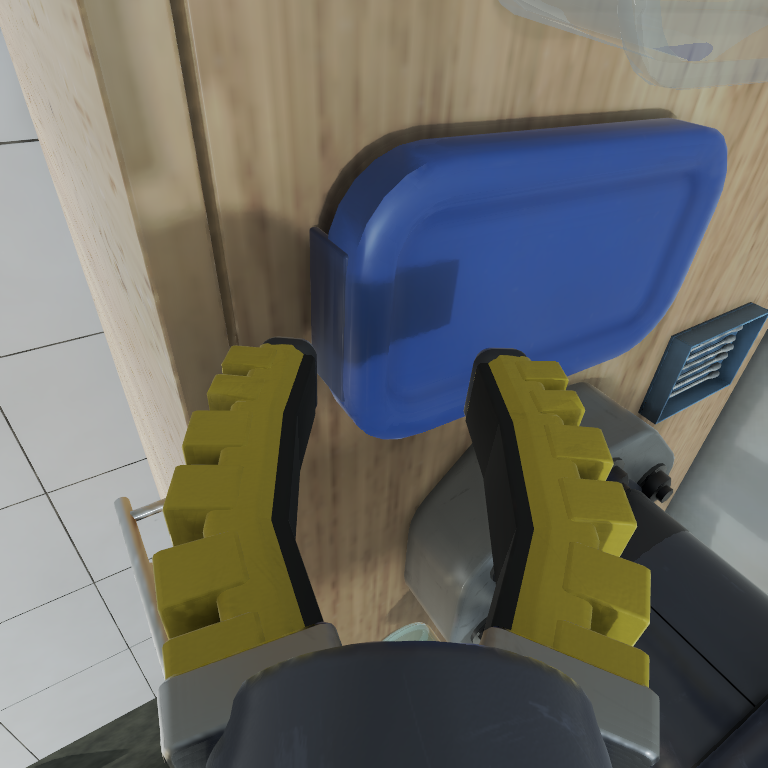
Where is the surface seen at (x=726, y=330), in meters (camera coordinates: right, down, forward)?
(0.210, -0.033, 0.332)

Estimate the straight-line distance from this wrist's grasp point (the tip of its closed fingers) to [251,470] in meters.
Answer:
0.039

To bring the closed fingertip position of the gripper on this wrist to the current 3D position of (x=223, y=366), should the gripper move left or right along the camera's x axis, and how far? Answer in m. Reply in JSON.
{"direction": "left", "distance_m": 0.037}

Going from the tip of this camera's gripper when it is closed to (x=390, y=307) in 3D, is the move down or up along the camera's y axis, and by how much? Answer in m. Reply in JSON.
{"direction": "up", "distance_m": 0.029}

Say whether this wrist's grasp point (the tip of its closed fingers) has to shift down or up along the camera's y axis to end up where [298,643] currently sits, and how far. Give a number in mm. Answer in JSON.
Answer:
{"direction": "down", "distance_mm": 25}

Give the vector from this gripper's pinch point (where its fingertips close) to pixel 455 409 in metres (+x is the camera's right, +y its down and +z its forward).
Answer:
(0.024, 0.002, 0.077)

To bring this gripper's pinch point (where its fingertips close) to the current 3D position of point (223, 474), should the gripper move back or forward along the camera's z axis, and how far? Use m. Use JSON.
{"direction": "back", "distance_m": 0.031}

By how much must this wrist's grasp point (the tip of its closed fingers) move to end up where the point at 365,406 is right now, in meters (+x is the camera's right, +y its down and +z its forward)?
(-0.008, -0.001, 0.049)

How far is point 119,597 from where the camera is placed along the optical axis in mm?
1259

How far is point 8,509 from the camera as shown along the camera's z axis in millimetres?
983

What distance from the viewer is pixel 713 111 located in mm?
227

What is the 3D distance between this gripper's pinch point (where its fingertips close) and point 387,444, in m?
0.113

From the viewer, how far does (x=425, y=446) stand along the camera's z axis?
0.250 meters

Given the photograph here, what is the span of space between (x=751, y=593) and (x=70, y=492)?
3.631 ft

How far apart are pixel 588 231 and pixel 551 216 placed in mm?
23

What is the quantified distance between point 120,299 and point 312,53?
0.581 ft

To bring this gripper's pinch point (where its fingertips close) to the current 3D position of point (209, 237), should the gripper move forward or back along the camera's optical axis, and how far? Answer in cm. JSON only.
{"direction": "forward", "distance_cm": 2.2}

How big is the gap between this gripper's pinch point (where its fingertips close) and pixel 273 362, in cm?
3.0

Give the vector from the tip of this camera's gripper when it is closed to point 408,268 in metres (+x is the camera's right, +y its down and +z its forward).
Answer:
(0.005, -0.041, 0.032)

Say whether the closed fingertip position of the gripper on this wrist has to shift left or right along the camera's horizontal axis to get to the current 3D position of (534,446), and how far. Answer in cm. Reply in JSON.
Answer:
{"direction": "right", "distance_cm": 2.6}
